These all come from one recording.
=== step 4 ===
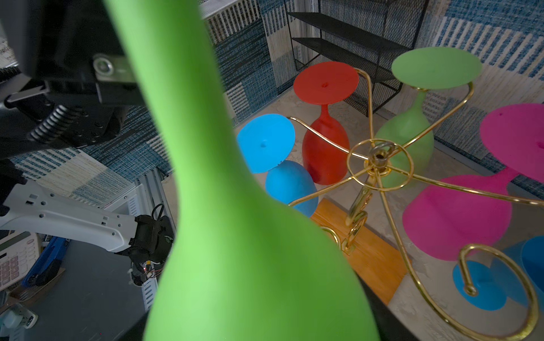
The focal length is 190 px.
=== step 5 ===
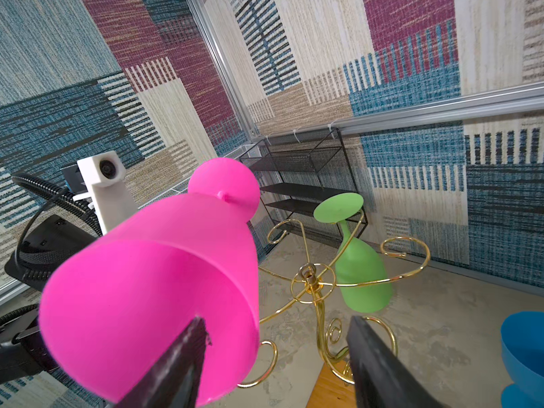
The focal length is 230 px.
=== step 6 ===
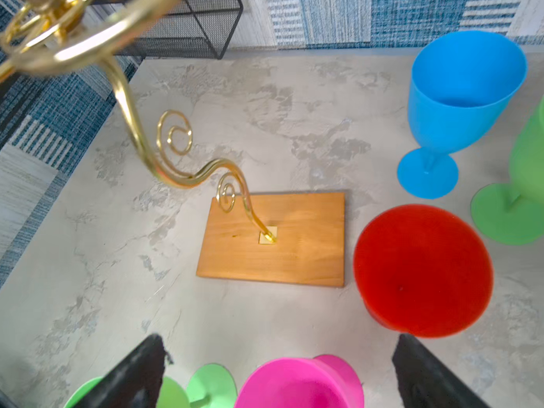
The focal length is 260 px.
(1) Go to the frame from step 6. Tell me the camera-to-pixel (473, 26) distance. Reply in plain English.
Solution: That's 418 mm.
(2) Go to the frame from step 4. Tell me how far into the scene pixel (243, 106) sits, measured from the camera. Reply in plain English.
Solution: The camera is 795 mm from pixel (243, 106).
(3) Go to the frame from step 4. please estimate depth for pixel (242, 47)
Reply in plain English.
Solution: The depth is 654 mm.
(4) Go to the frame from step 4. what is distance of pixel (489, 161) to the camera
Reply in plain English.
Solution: Pixel (489, 161) sits about 468 mm away.
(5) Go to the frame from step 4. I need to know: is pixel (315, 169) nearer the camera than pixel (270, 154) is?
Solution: No.
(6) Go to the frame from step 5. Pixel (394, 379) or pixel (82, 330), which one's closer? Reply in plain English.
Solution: Pixel (394, 379) is closest.
